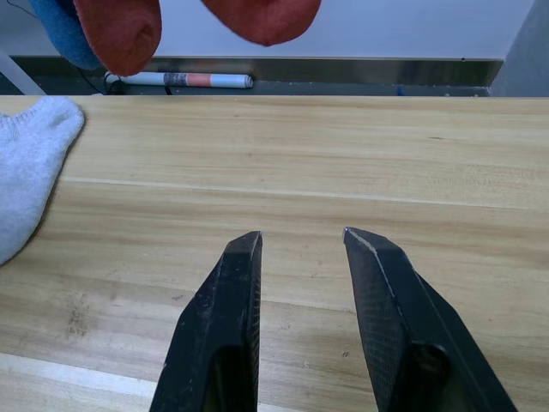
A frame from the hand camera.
pixel (256, 234) depth value (mm)	89
pixel (334, 124) vs pixel (419, 239) farther	pixel (334, 124)
pixel (149, 12) camera distance (mm)	280
camera-to-pixel (407, 186) distance (mm)	264
estimated depth of pixel (117, 209) (mm)	286
depth of pixel (131, 268) (mm)	257
